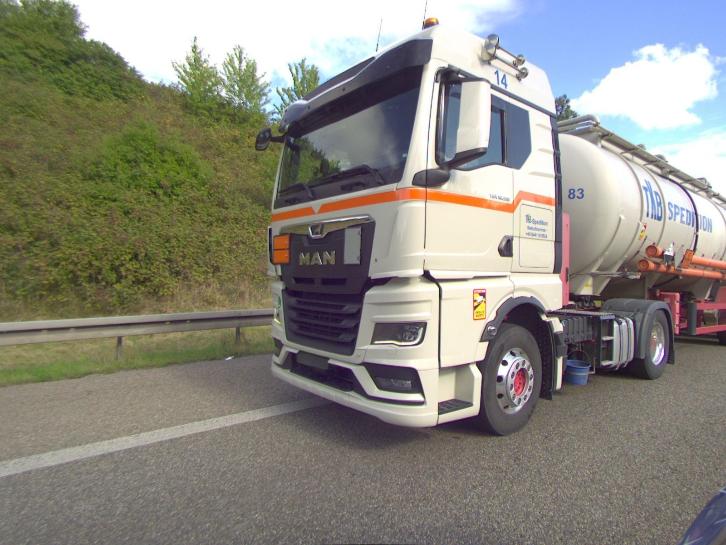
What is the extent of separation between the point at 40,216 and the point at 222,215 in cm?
452

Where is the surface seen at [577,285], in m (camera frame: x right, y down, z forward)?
(3.09, 0.18, 6.44)

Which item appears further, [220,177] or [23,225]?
[220,177]

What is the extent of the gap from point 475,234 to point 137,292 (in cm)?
942

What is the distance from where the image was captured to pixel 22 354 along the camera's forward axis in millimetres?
8279

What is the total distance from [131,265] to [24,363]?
2.98 m

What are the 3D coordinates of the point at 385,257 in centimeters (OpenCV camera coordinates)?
(19, -12, 358)

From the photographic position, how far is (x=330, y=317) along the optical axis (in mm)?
4199

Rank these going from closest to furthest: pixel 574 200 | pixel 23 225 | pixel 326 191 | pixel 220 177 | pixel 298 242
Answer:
pixel 326 191
pixel 298 242
pixel 574 200
pixel 23 225
pixel 220 177

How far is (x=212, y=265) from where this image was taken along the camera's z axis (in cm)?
1262

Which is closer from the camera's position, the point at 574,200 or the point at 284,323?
the point at 284,323

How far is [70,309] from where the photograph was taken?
32.5 ft

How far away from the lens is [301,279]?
462cm

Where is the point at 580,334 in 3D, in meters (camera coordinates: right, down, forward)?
(2.57, 0.70, 5.26)

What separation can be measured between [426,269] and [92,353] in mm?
7981

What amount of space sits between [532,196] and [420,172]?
4.84 ft

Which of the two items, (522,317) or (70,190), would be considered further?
(70,190)

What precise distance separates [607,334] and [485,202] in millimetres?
2897

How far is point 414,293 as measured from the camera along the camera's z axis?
343cm

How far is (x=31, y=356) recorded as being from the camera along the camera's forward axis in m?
8.26

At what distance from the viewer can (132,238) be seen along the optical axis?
1028 centimetres

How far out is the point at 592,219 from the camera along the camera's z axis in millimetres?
5945

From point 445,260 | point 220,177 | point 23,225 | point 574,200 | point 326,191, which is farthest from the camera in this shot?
point 220,177
